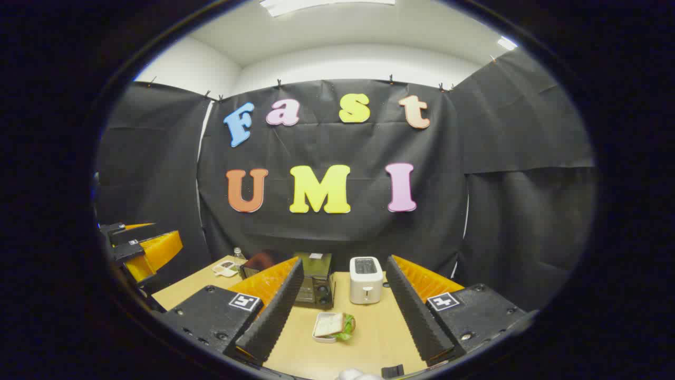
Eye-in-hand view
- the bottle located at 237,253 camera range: 59.5 cm
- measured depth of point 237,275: 69.4 cm
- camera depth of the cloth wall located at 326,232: 95.5 cm
